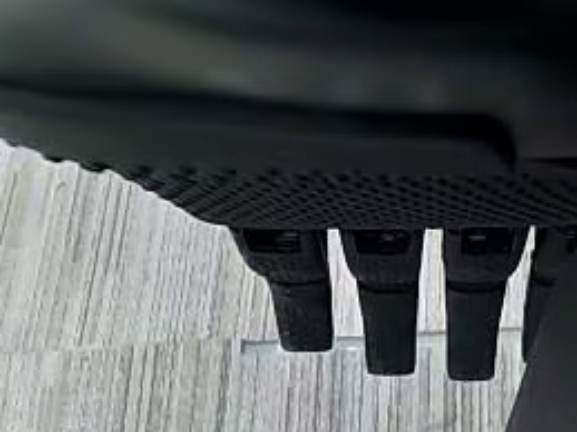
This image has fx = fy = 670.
### Tell me the distance from the camera to the surface at (201, 283).
About 58.5 centimeters

### Tell me the distance from the camera to the surface at (141, 346).
About 57.8 centimeters

### Tell me the distance from the camera to the surface at (286, 292).
About 14.8 centimeters

